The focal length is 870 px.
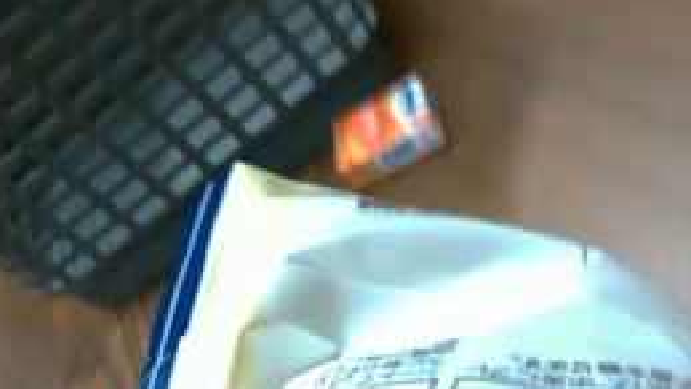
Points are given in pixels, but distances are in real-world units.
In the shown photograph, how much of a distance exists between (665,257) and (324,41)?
0.298 metres

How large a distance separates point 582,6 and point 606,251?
21.6 cm

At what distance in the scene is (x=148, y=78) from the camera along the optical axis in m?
0.591

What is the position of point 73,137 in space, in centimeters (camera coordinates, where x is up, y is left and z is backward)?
(4.0, 18.7, -59.4)

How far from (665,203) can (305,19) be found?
0.284 m

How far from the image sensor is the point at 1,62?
54.7cm

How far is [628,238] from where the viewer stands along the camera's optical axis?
45.3 centimetres

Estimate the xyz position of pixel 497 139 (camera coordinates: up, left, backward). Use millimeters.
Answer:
(36, -98, -560)

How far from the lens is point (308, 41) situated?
62.2 cm

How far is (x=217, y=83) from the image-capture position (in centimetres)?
61.3

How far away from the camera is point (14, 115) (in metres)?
0.570

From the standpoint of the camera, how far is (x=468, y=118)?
0.590 m

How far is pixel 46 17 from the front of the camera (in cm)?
54.0

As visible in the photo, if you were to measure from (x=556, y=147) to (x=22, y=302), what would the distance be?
511 millimetres

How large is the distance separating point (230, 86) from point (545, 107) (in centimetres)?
22.2

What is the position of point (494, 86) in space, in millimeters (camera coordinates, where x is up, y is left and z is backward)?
(76, -103, -596)

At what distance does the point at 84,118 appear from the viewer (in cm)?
59.0
